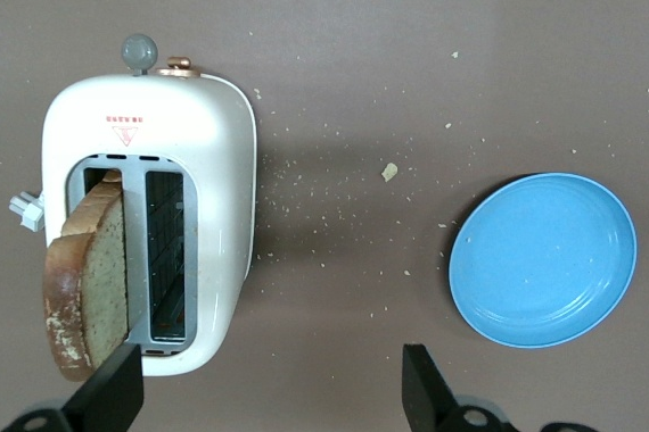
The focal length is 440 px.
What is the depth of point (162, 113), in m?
0.283
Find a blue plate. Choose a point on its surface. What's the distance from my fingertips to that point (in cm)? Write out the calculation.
Where the fingertips would meet: pixel (274, 353), depth ≈ 16.4 cm
Blue plate: pixel (542, 260), depth ≈ 47.8 cm
Forward = object depth - fingertip depth = 47.8 - 16.4 = 31.4 cm
Right of the fingertips ≈ 27.3 cm
Down from the fingertips ≈ 1.9 cm
Distance = √(forward² + right² + down²) = √(31.4² + 27.3² + 1.9²) = 41.7 cm
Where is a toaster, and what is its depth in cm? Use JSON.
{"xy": [173, 127], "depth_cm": 28.4}
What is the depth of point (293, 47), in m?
0.428
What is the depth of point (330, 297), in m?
0.491
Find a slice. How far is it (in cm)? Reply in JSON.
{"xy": [84, 281], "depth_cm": 24.1}
